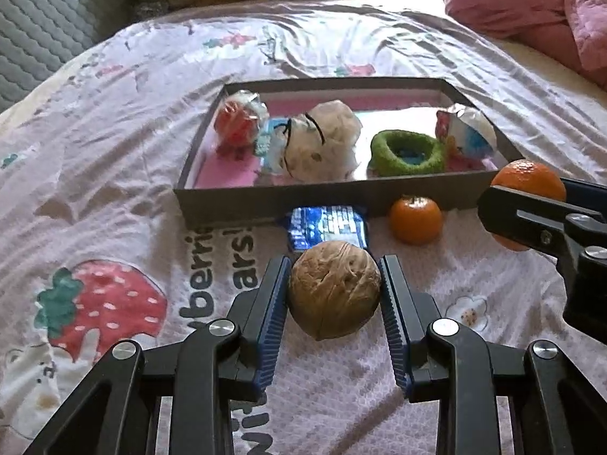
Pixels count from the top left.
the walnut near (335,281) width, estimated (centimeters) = 3.0
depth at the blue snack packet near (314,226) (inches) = 8.6
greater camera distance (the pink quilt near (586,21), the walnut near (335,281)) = pink quilt
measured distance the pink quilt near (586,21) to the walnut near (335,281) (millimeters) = 906
